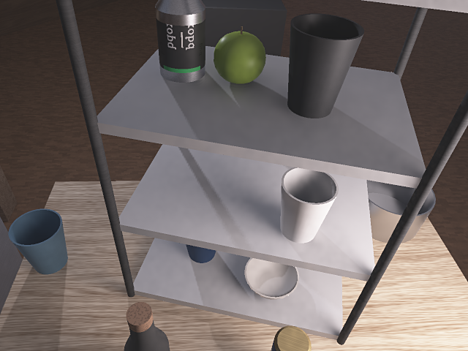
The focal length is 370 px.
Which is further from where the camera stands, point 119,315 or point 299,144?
point 119,315

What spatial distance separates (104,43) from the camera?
10.917 ft

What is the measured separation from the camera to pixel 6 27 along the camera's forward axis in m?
3.328

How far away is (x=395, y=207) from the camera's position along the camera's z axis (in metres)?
0.928

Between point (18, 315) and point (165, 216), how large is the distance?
1.123ft

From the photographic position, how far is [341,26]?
469 mm

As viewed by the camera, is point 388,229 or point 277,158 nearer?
point 277,158

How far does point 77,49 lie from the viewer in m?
0.390

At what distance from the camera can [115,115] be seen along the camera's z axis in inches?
18.42

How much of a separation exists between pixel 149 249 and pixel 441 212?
1.747 metres

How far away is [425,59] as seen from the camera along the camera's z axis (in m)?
3.479

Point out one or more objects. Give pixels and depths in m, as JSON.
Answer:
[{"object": "bowl", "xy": [271, 278], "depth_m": 0.734}]

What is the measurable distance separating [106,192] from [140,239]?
0.310 meters

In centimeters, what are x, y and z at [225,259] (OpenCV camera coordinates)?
(-1.7, 17.3, 76.8)

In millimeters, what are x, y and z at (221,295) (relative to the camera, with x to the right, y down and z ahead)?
(-23, 228, 705)

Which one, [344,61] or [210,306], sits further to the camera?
[210,306]

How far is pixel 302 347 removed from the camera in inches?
20.52

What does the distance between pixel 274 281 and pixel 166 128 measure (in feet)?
1.365
